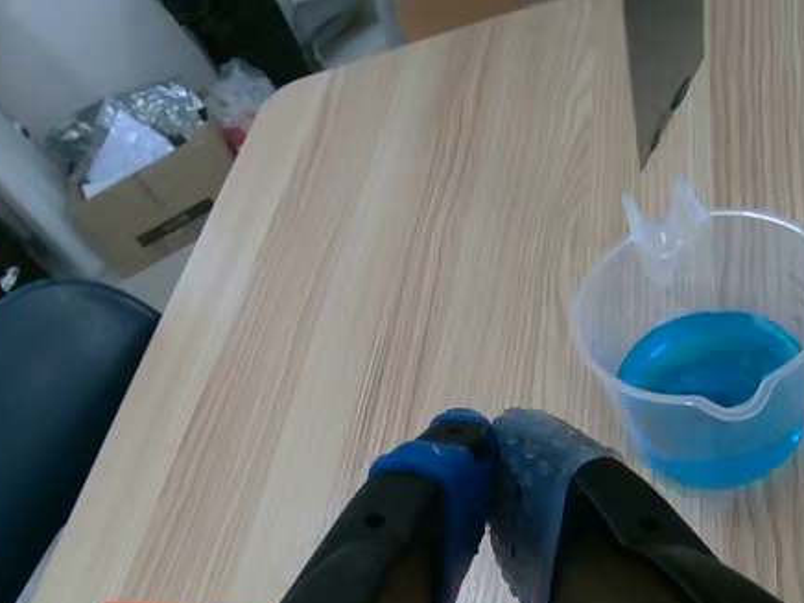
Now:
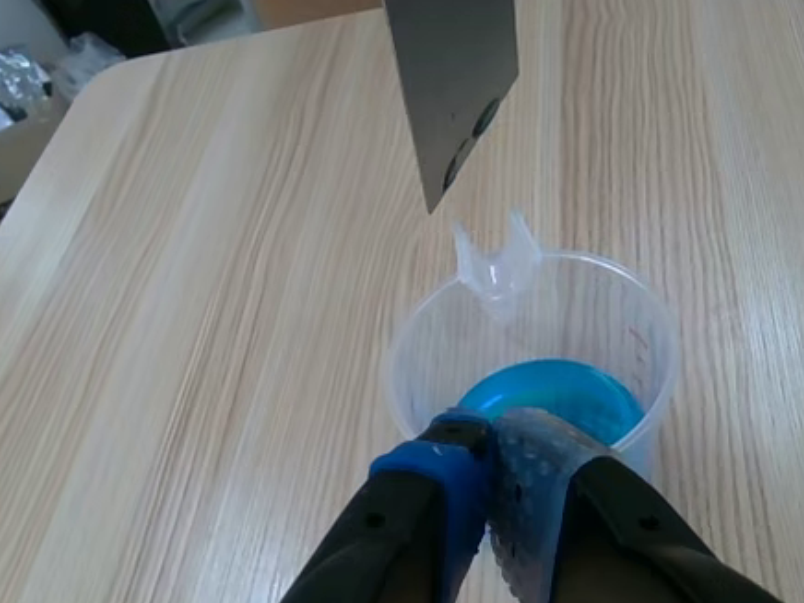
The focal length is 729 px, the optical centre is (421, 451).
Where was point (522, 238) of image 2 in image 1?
[688, 200]
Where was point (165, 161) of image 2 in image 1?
[340, 164]
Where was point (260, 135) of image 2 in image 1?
[424, 134]
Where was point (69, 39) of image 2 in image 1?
[218, 67]
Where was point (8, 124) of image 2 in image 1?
[170, 149]
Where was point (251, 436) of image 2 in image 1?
[437, 394]
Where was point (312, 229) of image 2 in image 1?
[478, 214]
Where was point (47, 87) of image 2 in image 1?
[202, 113]
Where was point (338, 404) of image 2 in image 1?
[513, 364]
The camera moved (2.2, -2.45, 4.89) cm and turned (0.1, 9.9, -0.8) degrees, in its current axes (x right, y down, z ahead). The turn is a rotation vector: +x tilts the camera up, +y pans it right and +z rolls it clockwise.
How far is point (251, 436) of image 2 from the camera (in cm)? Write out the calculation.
Match in image 1: (437, 394)
Lens distortion: small
Corrected for the turn = (437, 394) rotated by (-0.1, -9.9, 0.8) degrees = (311, 394)
Disparity in x = 311 − 251 = 60 px
Pixels from centre = 311 − 421 = -110 px
Depth = (focal length × move right − pixels from centre × move ahead) ÷ disparity = (729 × 2.2 − (-110) × 4.89) ÷ 60 = (1603.8 − (-537.9)) ÷ 60 = 2141.7 ÷ 60 = 35.7 cm
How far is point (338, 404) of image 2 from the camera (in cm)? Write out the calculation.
Match in image 1: (513, 364)
Lens distortion: small
Corrected for the turn = (513, 364) rotated by (-0.1, -9.9, 0.8) degrees = (388, 366)
Disparity in x = 388 − 338 = 50 px
Pixels from centre = 388 − 421 = -33 px
Depth = (focal length × move right − pixels from centre × move ahead) ÷ disparity = (729 × 2.2 − (-33) × 4.89) ÷ 50 = (1603.8 − (-161.37)) ÷ 50 = 1765.17 ÷ 50 = 35.3 cm
